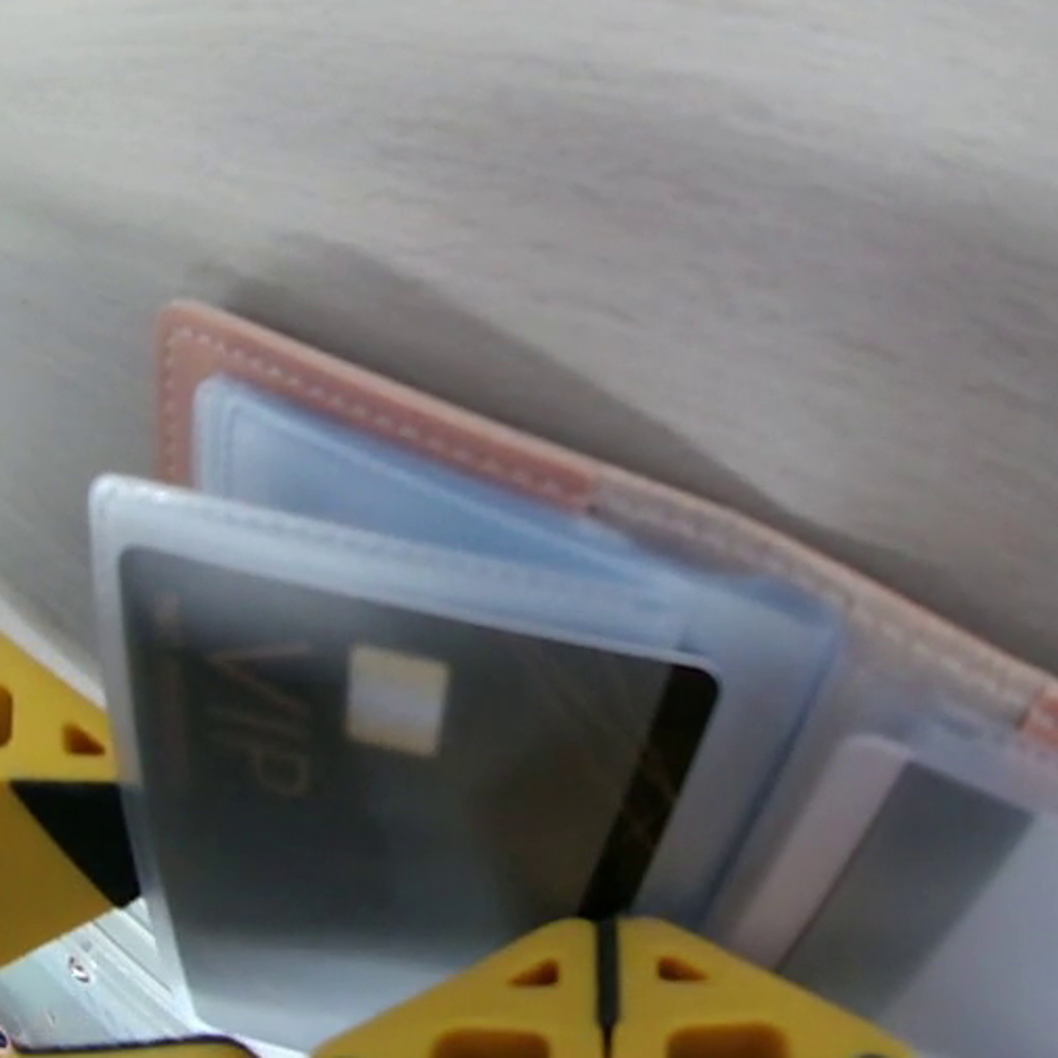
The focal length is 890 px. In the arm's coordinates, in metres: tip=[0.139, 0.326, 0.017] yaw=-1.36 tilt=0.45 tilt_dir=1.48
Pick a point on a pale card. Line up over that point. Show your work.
Pale card: pixel (962, 880)
Spot straight below the gripper: (675, 911)
Error right in the image ≈ 0.032 m
Error up in the image ≈ 0.019 m
Image right, in the arm's axes = (cos(yaw), sin(yaw)) = (cos(-1.36), sin(-1.36)) = (0.209, -0.978)
Image up, in the arm's axes = (-sin(yaw), cos(yaw)) = (0.978, 0.209)
Move = error right · image right + error up · image up = 0.032 · (0.209, -0.978) + 0.019 · (0.978, 0.209) = (0.025, -0.027) m
New position = tip + move = (0.139, 0.326) + (0.025, -0.027) = (0.164, 0.299) m
Length of the move = √(0.025² + (-0.027)²) = 0.037 m
Already lined up (within 0.02 m)? 0.037 ≥ 0.02, so no
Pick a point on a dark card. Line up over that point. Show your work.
Dark card: pixel (414, 796)
Spot straight below the gripper: (675, 911)
Error right in the image ≈ -0.020 m
Error up in the image ≈ 0.026 m
Image right, in the arm's axes = (cos(yaw), sin(yaw)) = (cos(-1.36), sin(-1.36)) = (0.209, -0.978)
Image up, in the arm's axes = (-sin(yaw), cos(yaw)) = (0.978, 0.209)
Move = error right · image right + error up · image up = -0.020 · (0.209, -0.978) + 0.026 · (0.978, 0.209) = (0.021, 0.025) m
New position = tip + move = (0.139, 0.326) + (0.021, 0.025) = (0.160, 0.351) m
Length of the move = √(0.021² + 0.025²) = 0.033 m
Already lined up (within 0.02 m)? 0.033 ≥ 0.02, so no
